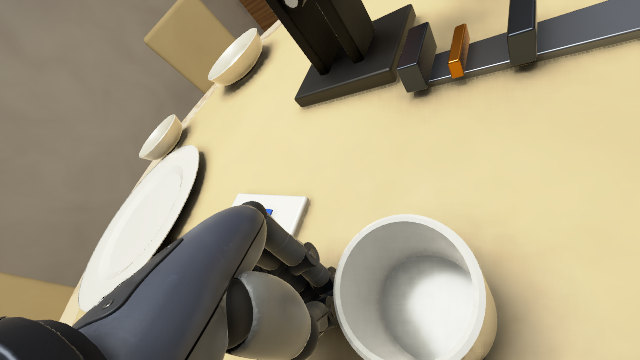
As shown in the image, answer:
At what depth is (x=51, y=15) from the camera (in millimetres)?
2023

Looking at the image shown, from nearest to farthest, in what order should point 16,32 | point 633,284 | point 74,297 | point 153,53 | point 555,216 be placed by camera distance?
point 633,284, point 555,216, point 74,297, point 16,32, point 153,53

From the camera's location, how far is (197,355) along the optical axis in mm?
68

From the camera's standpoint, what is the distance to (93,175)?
220.2cm

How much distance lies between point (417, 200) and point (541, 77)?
12.7cm

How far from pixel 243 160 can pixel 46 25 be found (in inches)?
110.40

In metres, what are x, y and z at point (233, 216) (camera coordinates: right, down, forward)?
(-0.039, 0.017, 0.118)

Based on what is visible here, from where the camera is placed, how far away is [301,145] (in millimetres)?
331

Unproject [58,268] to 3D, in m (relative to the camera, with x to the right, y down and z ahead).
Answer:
(-2.058, 0.697, 2.041)

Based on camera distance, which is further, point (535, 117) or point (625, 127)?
point (535, 117)

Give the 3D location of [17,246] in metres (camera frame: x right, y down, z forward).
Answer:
(-2.198, 0.483, 1.884)

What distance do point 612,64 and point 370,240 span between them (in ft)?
0.638

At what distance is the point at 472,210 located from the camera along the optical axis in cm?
17.1

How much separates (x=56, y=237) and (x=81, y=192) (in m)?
0.377

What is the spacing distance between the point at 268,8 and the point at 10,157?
281.6 cm

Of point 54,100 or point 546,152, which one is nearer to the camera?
point 546,152

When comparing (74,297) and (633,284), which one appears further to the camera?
(74,297)

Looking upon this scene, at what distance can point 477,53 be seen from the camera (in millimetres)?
228

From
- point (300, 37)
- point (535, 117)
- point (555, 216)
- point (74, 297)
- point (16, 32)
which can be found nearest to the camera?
point (555, 216)

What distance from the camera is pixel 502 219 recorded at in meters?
0.158

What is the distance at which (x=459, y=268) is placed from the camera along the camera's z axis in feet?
0.500

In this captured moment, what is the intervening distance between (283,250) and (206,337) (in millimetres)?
77

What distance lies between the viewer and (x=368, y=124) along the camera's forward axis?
0.277 meters
